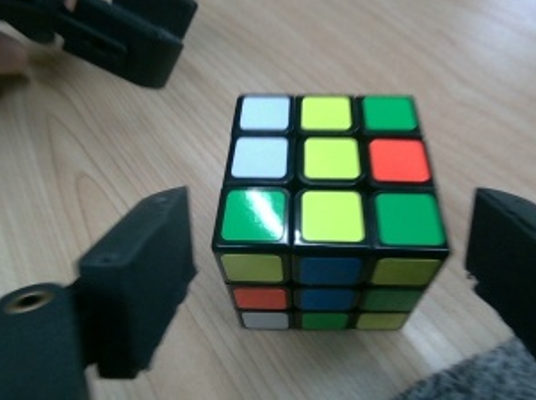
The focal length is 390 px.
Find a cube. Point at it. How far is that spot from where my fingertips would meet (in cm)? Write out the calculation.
Where the fingertips would meet: at (328, 208), depth ~ 11.2 cm
Cube: at (332, 208), depth ~ 9.3 cm
Forward = object depth - fingertip depth = 9.3 - 11.2 = -1.9 cm
Right of the fingertips ~ -0.1 cm
Down from the fingertips ~ -0.1 cm
Straight-line distance = sqrt(forward**2 + right**2 + down**2) = sqrt((-1.9)**2 + (-0.1)**2 + (-0.1)**2) = 1.9 cm
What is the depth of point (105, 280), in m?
0.061
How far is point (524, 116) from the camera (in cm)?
19.8
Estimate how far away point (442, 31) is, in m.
0.249
